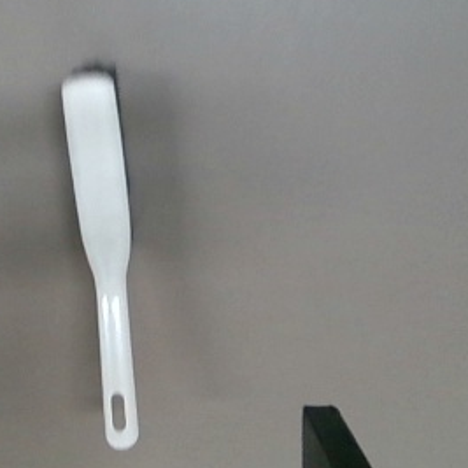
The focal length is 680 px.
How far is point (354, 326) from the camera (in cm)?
56.7
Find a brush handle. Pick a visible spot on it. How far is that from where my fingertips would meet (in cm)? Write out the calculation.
Where the fingertips would meet: pixel (103, 419), depth: about 16.4 cm
Brush handle: pixel (118, 379), depth: about 51.3 cm
Ahead = object depth - fingertip depth = 51.3 - 16.4 = 34.9 cm
Right of the fingertips: about -1.2 cm
Down from the fingertips: about 9.7 cm
Distance = sqrt(ahead^2 + right^2 + down^2) = sqrt(34.9^2 + (-1.2)^2 + 9.7^2) = 36.2 cm
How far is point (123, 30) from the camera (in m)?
0.516
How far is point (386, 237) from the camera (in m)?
0.548
